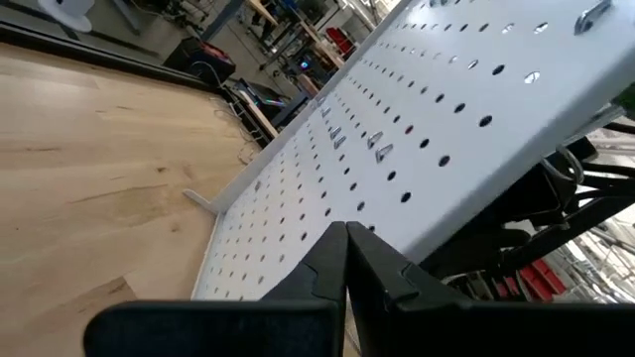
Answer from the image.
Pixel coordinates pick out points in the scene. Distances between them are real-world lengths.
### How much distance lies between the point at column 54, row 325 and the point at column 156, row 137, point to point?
Approx. 31.7 centimeters

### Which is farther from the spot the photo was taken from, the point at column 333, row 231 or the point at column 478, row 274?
The point at column 478, row 274

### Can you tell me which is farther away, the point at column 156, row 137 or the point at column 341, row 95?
The point at column 156, row 137

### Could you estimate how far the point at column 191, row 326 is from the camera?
Approx. 3.5 centimeters

